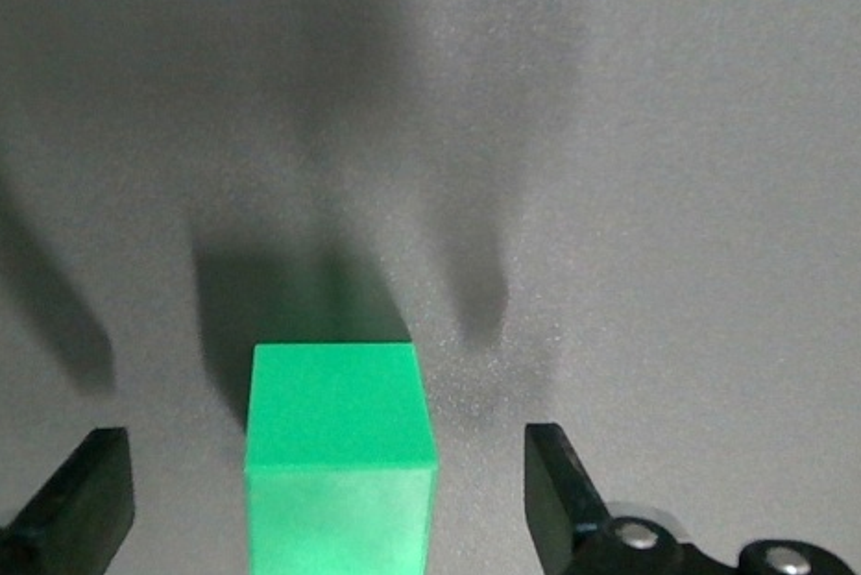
Prompt: What lateral offset do the fingertips have to make up to be aligned with the green cube near 339,463? Answer in cm.
Response: 0.4 centimeters to the right.

Prompt: In the picture from the camera on the wrist, what's the up/down difference between the green cube near 339,463 and the gripper's direction line? Answer in cm.
Response: 2.0 centimeters up.

